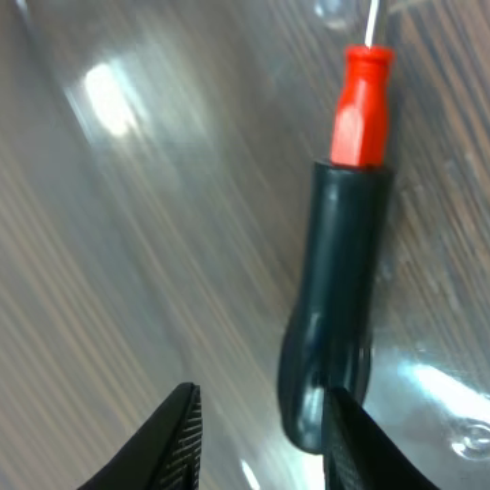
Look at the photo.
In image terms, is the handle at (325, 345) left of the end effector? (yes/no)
no
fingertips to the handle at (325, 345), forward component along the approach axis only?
about 1.6 centimetres
